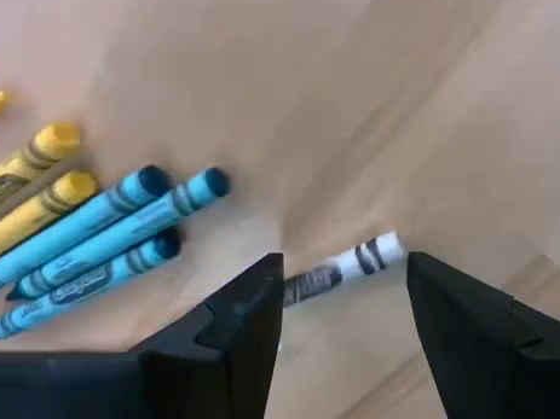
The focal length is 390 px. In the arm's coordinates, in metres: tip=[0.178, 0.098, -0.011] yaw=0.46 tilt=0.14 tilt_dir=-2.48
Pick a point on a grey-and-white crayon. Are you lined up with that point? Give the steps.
Grey-and-white crayon: at (367, 256)
Where the gripper would land: (350, 273)
Offset right in the image ≈ 0.005 m
Offset up in the image ≈ 0.005 m
Image right, in the arm's axes = (cos(yaw), sin(yaw)) = (cos(0.46), sin(0.46)) = (0.896, 0.444)
Image up, in the arm's axes = (-sin(yaw), cos(yaw)) = (-0.444, 0.896)
Move = offset right · image right + offset up · image up = 0.005 · (0.896, 0.444) + 0.005 · (-0.444, 0.896) = (0.002, 0.007) m
New position = tip + move = (0.178, 0.098) + (0.002, 0.007) = (0.180, 0.105) m
Length of the move = √(0.002² + 0.007²) = 0.007 m
Lined up (within 0.02 m)? 0.007 < 0.02, so yes
